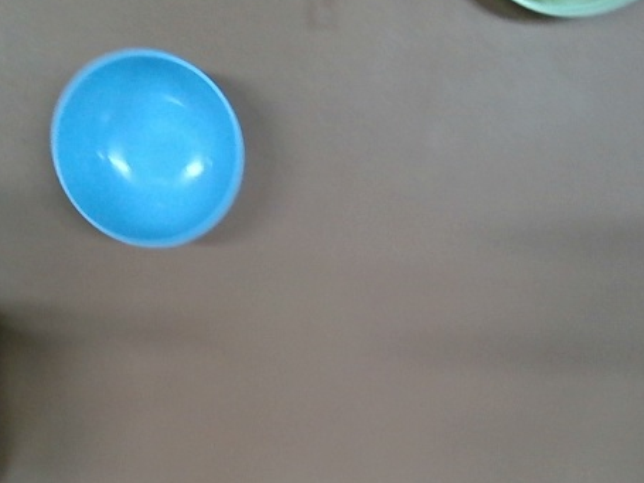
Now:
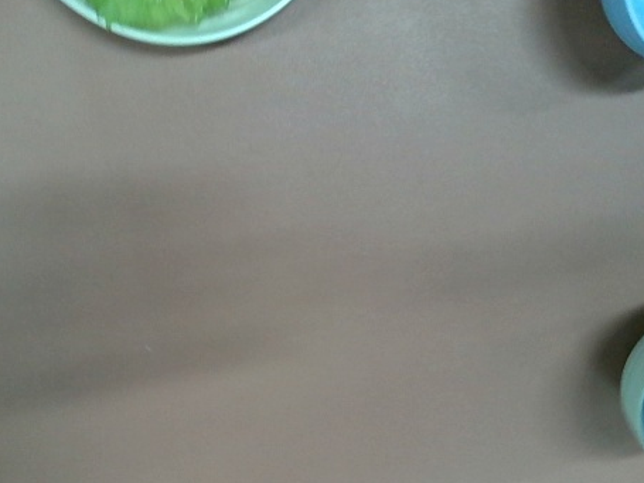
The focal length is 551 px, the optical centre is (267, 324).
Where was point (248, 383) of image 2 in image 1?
[461, 300]
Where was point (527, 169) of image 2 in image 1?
out of view
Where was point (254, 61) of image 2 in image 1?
[566, 39]
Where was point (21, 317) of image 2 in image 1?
[310, 197]
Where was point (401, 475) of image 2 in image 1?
[546, 411]
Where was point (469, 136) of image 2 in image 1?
out of view
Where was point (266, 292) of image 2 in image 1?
[505, 227]
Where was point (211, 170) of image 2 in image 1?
[502, 116]
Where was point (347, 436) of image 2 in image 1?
[518, 367]
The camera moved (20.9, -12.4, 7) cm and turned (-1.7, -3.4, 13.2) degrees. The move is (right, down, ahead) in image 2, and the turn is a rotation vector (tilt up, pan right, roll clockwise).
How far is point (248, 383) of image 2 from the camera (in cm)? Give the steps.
Same point in image 1: (461, 300)
Lens distortion: small
With the camera's turn undone = (461, 300) rotated by (1.7, 3.4, -13.2) degrees = (486, 234)
Shift in x = 486 - 248 = 238 px
Pixels from centre = 486 - 267 = 219 px
Depth = (focal length · move right - pixels from centre · move ahead) / shift = (551 · 20.9 - 219 · 7) / 238 = (11515.9 - 1533) / 238 = 9982.9 / 238 = 41.9 cm
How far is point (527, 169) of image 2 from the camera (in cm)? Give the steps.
Same point in image 1: out of view, so can't triangulate
Depth by eye ≈ 37.2 cm
